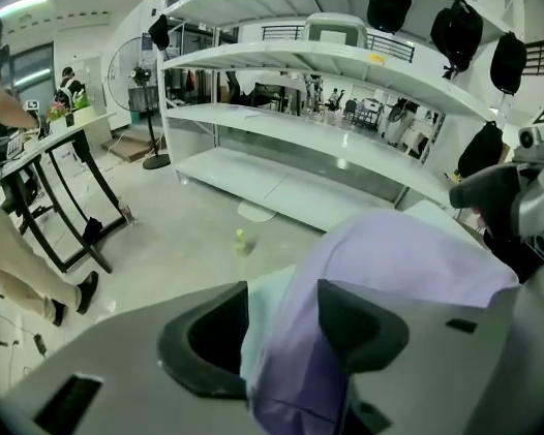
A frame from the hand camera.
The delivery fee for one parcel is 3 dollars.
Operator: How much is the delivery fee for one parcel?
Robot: 3 dollars
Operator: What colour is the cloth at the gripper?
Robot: Light purple
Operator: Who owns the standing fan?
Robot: Can't tell from the photo
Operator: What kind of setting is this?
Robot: An indoor workspace or lab
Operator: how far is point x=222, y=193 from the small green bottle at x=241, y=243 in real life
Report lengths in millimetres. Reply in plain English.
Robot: Roughly 641 millimeters in a straight line.
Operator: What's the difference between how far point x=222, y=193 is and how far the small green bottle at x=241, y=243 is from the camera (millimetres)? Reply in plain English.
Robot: 480 millimeters.
